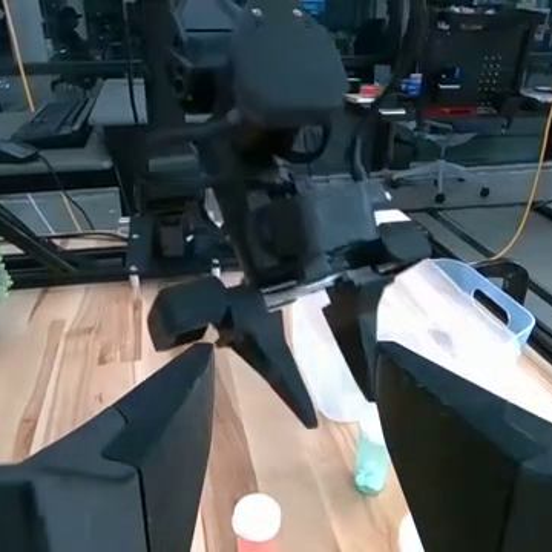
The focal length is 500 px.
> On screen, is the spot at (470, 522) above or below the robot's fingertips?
Below.
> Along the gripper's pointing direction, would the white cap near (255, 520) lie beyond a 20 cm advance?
No.
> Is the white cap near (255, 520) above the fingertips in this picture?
No.
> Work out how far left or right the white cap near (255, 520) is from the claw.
12 mm left.
